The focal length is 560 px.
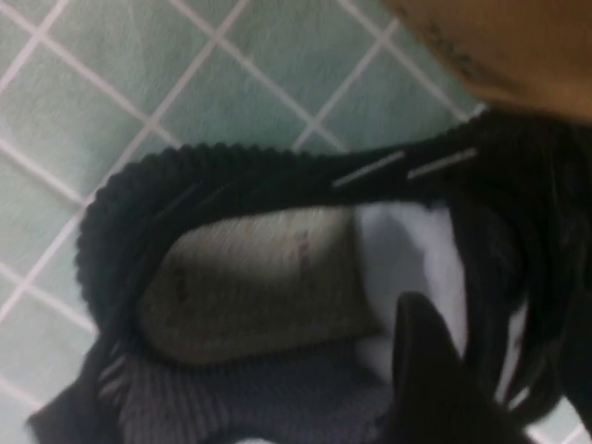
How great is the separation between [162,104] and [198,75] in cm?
1.7

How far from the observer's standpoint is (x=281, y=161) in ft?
0.728

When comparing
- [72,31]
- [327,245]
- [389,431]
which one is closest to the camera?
[389,431]

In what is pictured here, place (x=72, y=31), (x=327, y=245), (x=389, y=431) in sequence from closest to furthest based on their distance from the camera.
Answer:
1. (x=389, y=431)
2. (x=72, y=31)
3. (x=327, y=245)

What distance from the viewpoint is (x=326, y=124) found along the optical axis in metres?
0.223

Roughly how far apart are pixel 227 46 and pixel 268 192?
5.7 centimetres

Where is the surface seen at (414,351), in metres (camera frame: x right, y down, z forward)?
(0.019, 0.019, 0.091)

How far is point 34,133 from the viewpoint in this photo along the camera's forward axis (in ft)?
0.686

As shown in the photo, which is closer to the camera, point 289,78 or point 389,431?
point 389,431

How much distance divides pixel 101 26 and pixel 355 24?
94 millimetres

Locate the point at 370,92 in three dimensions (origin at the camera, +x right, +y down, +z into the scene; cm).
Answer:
(3.0, -5.6, 22.3)

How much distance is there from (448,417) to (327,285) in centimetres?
16.2

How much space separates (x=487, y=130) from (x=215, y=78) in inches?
4.30

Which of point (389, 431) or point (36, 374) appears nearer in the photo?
point (389, 431)

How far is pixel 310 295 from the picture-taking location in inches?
9.16

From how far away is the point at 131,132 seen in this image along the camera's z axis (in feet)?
0.702

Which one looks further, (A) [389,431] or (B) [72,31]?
(B) [72,31]

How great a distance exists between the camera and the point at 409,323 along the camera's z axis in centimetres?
10.2

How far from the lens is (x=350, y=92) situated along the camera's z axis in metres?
0.221

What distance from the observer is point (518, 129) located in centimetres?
22.7

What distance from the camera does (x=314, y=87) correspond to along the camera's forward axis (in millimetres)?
219

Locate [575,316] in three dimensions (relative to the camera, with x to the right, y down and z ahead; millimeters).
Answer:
(58, 17, 116)

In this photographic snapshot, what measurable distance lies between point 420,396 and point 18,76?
0.189 meters
